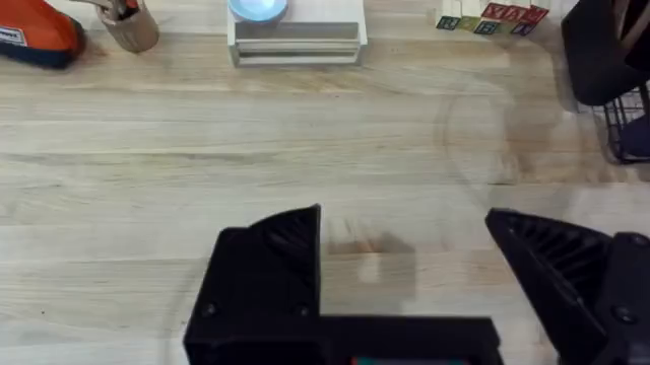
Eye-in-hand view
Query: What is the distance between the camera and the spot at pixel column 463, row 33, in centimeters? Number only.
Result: 58.1
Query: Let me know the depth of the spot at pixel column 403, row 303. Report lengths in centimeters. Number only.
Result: 47.2
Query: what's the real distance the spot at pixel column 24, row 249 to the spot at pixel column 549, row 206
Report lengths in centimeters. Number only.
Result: 68.7
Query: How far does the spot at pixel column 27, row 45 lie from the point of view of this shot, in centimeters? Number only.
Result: 47.5
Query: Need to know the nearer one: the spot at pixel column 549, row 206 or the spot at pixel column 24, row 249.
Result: spot at pixel column 24, row 249
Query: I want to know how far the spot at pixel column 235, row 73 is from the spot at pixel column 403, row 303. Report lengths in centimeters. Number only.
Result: 39.0
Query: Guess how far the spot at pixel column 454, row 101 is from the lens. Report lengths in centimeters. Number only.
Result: 55.0
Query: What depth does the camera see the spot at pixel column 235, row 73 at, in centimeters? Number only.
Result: 52.9
